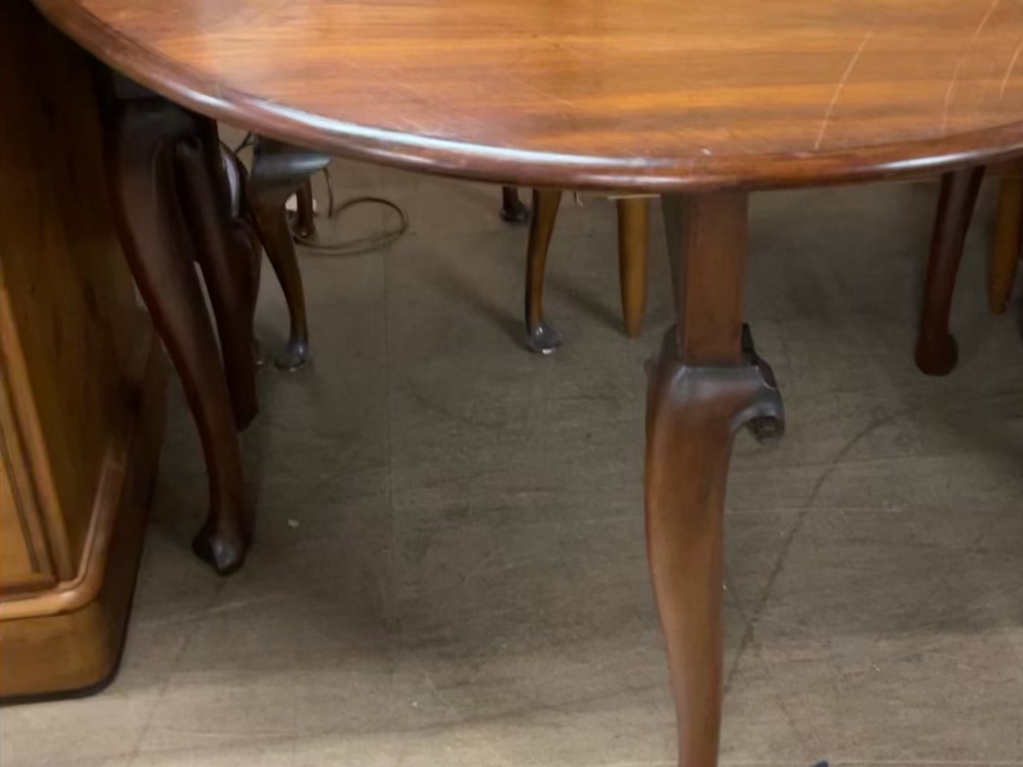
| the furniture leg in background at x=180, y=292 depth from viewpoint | 2.09 m |
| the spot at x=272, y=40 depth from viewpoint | 1.69 m |
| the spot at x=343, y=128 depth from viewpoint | 1.61 m |
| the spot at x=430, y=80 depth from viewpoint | 1.65 m |
